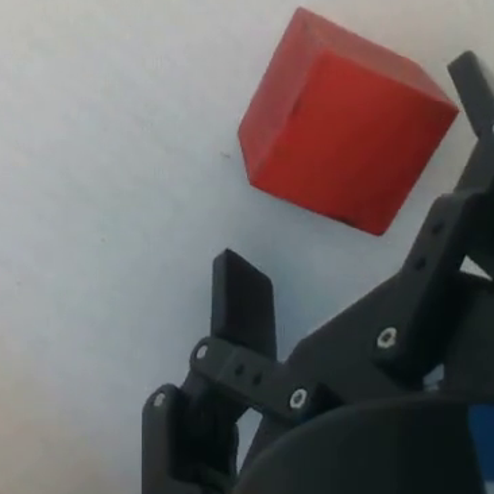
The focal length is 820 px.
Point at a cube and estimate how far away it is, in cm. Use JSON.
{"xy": [343, 124], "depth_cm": 24.9}
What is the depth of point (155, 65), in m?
0.284
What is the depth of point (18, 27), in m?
0.273
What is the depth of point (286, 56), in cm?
26.9
